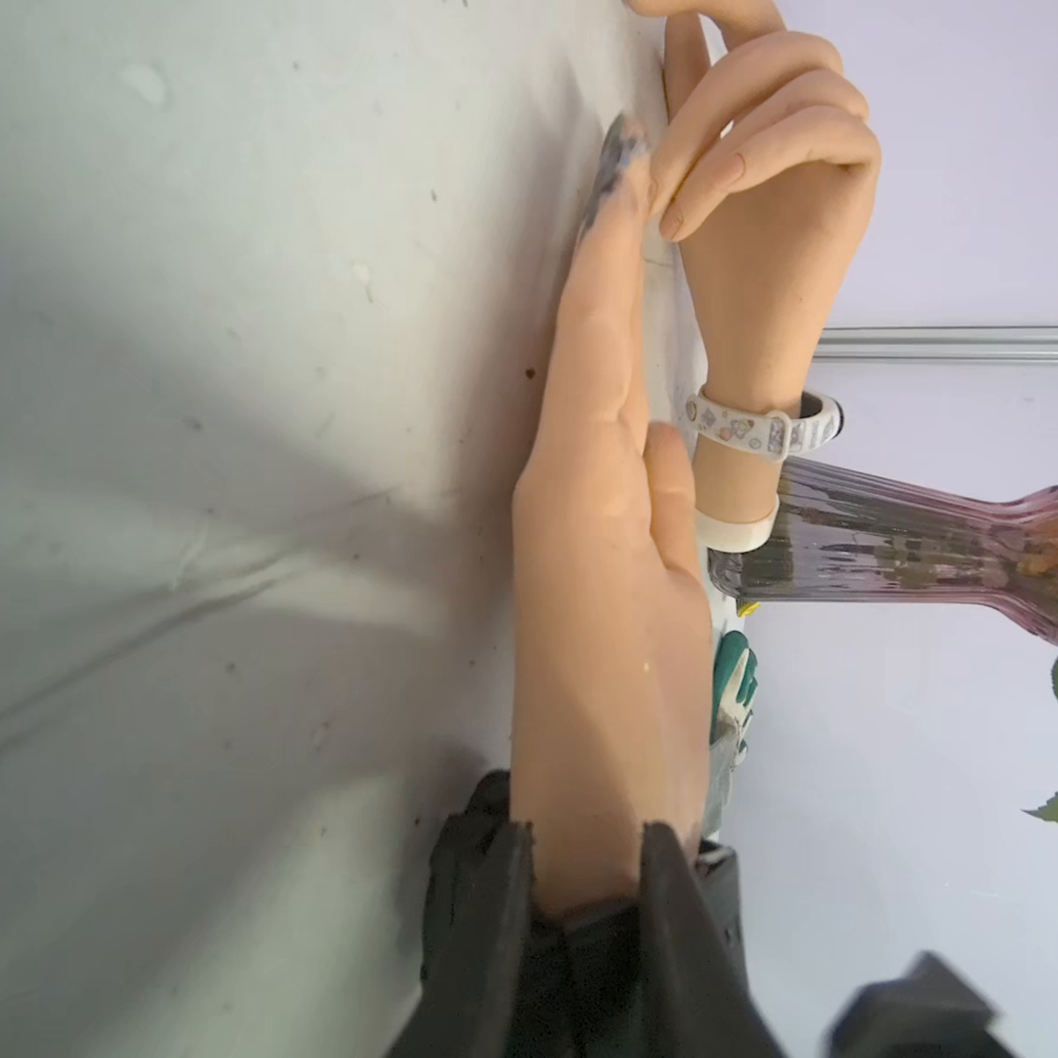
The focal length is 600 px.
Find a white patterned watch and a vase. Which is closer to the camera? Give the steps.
White patterned watch: at (771, 435), depth ≈ 24.8 cm
Vase: at (870, 538), depth ≈ 39.6 cm
Compare the depths: 24.8 < 39.6
Closer to the camera: white patterned watch
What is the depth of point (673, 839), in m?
0.089
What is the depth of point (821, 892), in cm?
67.4
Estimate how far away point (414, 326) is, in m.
0.104
